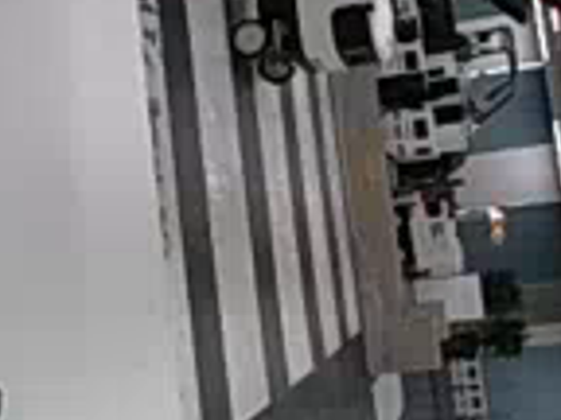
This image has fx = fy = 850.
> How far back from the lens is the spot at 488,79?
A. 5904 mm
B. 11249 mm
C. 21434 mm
B.
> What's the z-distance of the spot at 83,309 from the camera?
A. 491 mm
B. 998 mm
A.
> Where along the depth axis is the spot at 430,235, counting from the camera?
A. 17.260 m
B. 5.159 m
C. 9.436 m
C.
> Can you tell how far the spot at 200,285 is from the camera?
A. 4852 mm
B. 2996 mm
B.
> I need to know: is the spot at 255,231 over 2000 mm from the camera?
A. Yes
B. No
A.
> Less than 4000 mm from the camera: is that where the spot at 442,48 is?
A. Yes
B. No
B.
